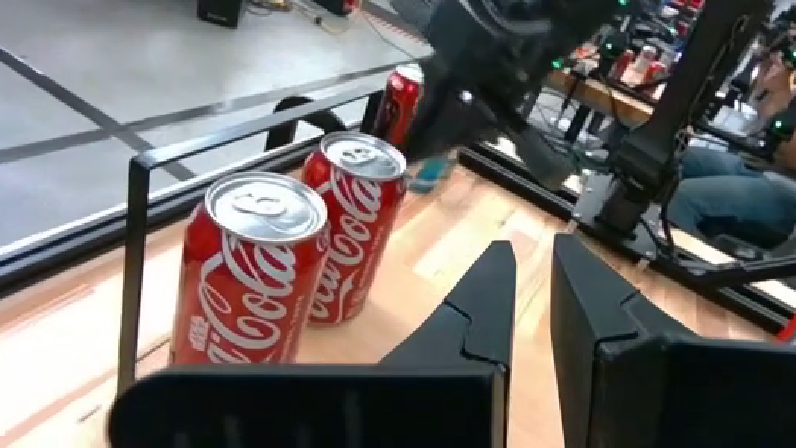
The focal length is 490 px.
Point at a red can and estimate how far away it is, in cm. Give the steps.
Pixel: (255, 243)
Endpoints: (182, 263), (317, 281)
Size in the image = √((317 − 182)² + (281 − 263)²) = 136 px
Real size ≈ 5.9 cm
Distance from the camera = focal length × real size ÷ size in the image = 490 × 5.9 ÷ 136 = 21.3 cm
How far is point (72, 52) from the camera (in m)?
2.378
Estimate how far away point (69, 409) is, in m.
0.281
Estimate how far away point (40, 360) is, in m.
0.298
